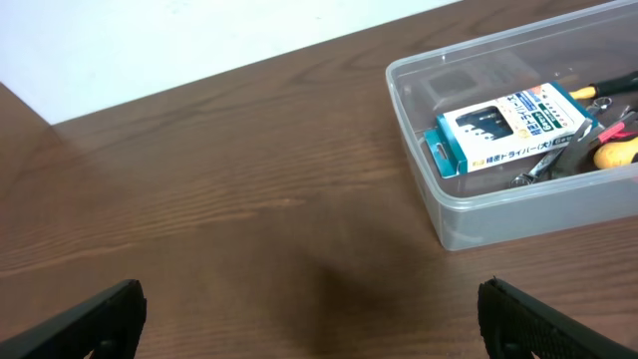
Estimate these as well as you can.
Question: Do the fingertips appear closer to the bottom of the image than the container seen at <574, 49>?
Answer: Yes

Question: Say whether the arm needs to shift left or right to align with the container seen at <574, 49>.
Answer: Right

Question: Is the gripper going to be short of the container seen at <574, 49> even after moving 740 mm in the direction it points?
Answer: No

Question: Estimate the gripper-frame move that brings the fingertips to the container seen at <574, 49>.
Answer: 273 mm right, 46 mm up, 301 mm forward

